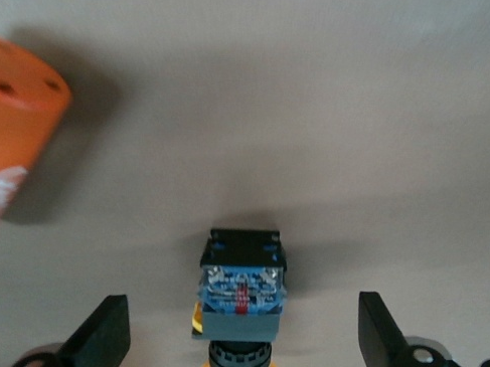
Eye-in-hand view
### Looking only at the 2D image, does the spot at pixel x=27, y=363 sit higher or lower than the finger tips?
lower

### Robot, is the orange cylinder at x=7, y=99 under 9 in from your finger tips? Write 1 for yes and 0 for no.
1

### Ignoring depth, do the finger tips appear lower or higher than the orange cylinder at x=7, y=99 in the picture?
lower

